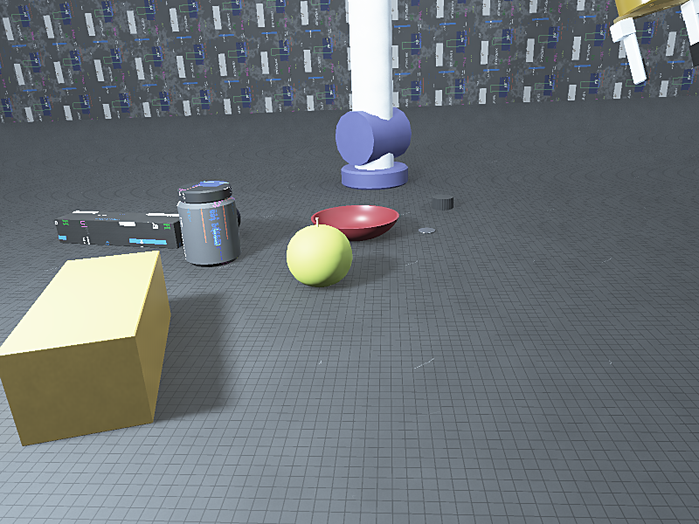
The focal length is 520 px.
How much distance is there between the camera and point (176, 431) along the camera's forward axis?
350 millimetres

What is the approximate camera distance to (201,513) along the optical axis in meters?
0.284

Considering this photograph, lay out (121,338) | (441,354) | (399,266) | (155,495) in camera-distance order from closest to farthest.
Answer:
(155,495)
(121,338)
(441,354)
(399,266)

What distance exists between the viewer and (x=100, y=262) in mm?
471

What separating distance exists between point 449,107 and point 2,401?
2.731m

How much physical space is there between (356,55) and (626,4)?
1.518 ft

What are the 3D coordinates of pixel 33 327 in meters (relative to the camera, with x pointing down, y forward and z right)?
(0.044, 0.351, -0.213)

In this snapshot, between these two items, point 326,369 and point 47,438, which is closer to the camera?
point 47,438

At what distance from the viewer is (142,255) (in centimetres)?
48.5

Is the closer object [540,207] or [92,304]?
[92,304]

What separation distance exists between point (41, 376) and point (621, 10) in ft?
2.427

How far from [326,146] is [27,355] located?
1.368 metres

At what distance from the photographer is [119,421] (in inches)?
13.89

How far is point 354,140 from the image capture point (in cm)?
100.5

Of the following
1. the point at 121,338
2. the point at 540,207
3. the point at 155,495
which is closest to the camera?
the point at 155,495

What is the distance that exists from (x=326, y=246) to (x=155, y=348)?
0.199 m

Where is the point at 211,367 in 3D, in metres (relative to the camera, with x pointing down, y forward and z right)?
(0.086, 0.426, -0.112)

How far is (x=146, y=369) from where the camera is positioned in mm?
359

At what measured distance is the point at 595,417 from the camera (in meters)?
0.346

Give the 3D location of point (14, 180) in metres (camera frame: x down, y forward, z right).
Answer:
(-0.201, 1.287, -0.826)

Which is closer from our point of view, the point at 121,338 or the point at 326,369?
the point at 121,338

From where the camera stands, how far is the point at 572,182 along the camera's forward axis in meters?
0.999

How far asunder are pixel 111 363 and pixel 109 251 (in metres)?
0.434
